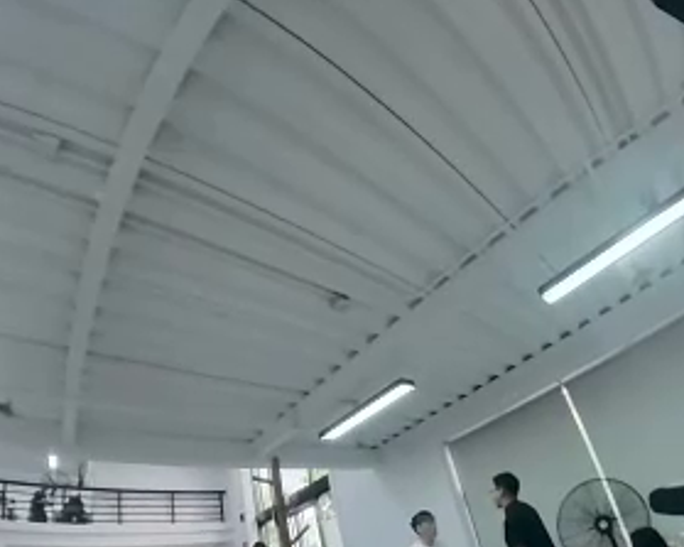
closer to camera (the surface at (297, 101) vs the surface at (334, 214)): the surface at (297, 101)
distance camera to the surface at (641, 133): 5.8 feet
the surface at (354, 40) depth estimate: 4.6 feet
